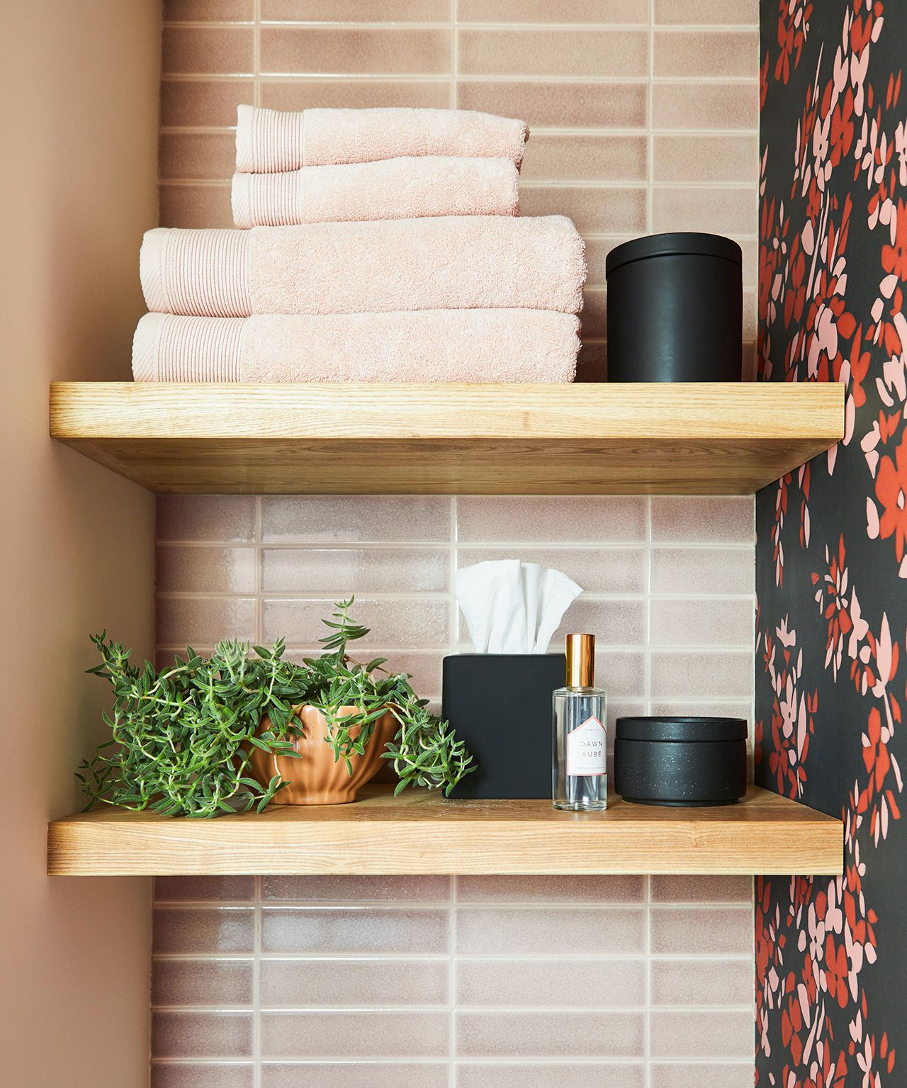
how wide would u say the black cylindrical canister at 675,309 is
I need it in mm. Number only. 123
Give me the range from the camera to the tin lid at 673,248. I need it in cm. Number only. 142.9
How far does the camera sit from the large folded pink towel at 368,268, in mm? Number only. 1388
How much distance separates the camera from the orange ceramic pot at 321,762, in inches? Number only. 55.3
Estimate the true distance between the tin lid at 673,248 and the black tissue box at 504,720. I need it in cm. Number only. 46.3
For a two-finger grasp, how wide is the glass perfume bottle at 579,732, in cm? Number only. 4.6
